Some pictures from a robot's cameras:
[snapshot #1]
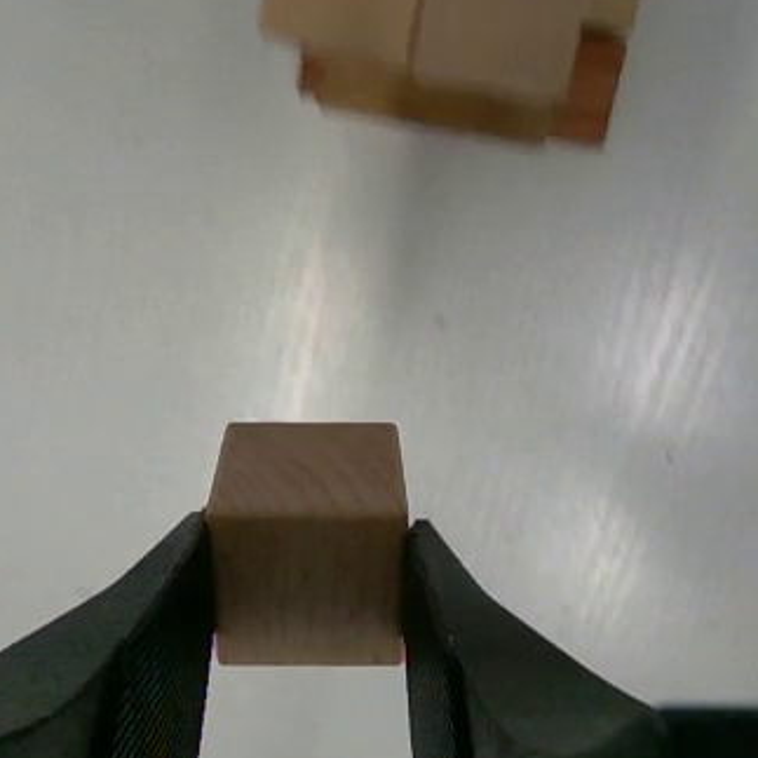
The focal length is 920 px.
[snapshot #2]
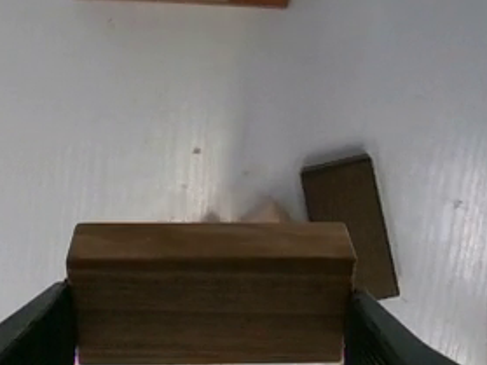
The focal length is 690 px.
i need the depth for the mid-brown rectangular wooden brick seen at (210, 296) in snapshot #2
approx. 14.0 cm
